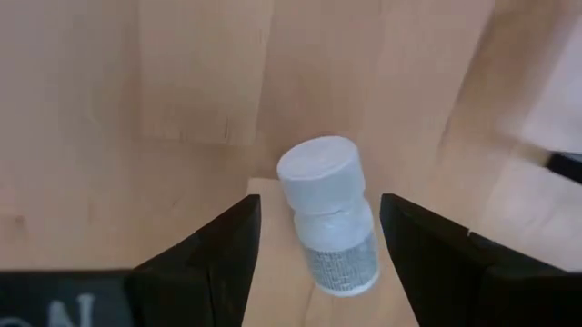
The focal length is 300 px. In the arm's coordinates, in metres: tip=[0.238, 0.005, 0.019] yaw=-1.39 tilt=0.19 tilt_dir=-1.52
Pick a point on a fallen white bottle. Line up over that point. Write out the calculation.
Fallen white bottle: pixel (328, 221)
Spot straight below the gripper: (315, 209)
Error right in the image ≈ 0.005 m
Error up in the image ≈ -0.005 m
Image right, in the arm's axes = (cos(yaw), sin(yaw)) = (cos(-1.39), sin(-1.39)) = (0.180, -0.984)
Image up, in the arm's axes = (-sin(yaw), cos(yaw)) = (0.984, 0.180)
Move = error right × image right + error up × image up = 0.005 × (0.180, -0.984) + (-0.005) × (0.984, 0.180) = (-0.004, -0.006) m
New position = tip + move = (0.238, 0.005) + (-0.004, -0.006) = (0.234, -0.001) m
Length of the move = √((-0.004)² + (-0.006)²) = 0.007 m
Already lined up (within 0.02 m)? 0.007 < 0.02, so yes
